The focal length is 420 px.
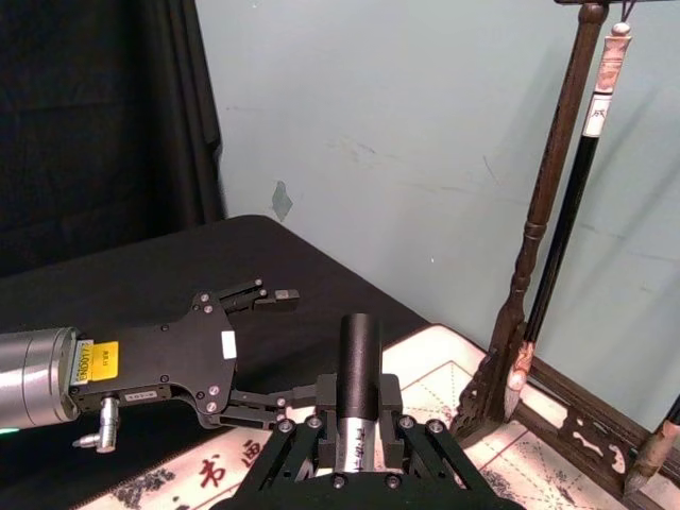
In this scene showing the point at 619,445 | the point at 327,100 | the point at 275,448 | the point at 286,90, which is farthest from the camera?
the point at 286,90

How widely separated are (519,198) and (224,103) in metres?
0.61

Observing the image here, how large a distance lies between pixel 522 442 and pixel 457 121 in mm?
300

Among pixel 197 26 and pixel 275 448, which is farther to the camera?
pixel 197 26

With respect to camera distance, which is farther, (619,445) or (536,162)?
(536,162)

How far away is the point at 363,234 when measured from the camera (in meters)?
0.57

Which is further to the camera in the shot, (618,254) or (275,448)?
(618,254)

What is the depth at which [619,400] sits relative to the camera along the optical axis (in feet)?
1.18

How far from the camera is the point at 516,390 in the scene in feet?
0.97

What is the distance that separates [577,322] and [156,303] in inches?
19.08

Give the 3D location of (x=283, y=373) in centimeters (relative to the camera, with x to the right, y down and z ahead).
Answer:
(-5.6, 12.2, 43.2)

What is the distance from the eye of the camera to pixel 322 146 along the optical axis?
1.944ft

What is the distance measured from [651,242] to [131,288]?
1.932ft

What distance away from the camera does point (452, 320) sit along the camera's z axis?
19.24 inches

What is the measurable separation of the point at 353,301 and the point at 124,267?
356 mm

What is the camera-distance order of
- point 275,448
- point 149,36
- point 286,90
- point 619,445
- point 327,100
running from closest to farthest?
1. point 275,448
2. point 619,445
3. point 327,100
4. point 286,90
5. point 149,36

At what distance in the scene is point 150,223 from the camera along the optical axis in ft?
3.04

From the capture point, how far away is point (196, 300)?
0.29 metres

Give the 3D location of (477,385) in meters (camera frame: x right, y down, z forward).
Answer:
(0.107, 0.099, 0.317)

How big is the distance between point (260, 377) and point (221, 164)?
59.0 centimetres

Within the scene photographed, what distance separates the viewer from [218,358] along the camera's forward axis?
0.878 feet

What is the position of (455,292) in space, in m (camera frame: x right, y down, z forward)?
(0.133, 0.043, 0.473)

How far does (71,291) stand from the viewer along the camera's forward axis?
22.62 inches
